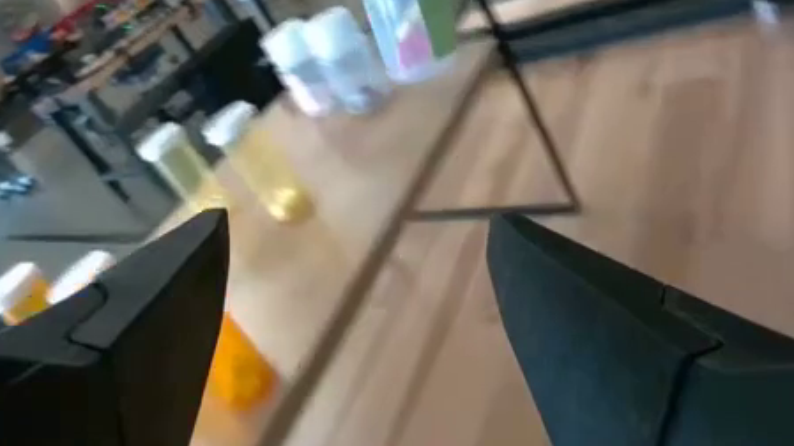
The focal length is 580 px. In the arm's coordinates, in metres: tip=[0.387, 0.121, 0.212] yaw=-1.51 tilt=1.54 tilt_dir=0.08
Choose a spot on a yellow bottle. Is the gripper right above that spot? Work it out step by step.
Yellow bottle: at (167, 151)
Spot straight below the gripper: below the picture
Offset right in the picture ≈ -0.121 m
Offset up in the picture ≈ 0.212 m
Picture right, in the arm's axes = (cos(yaw), sin(yaw)) = (cos(-1.51), sin(-1.51)) = (0.061, -0.998)
Picture up, in the arm's axes = (-sin(yaw), cos(yaw)) = (0.998, 0.061)
Move = offset right * picture right + offset up * picture up = -0.121 * (0.061, -0.998) + 0.212 * (0.998, 0.061) = (0.204, 0.134) m
Goal = tip + move = (0.387, 0.121) + (0.204, 0.134) = (0.591, 0.255) m
Distance to move = sqrt(0.204^2 + 0.134^2) = 0.244 m
Lined up (within 0.02 m)? 0.244 >= 0.02, so no
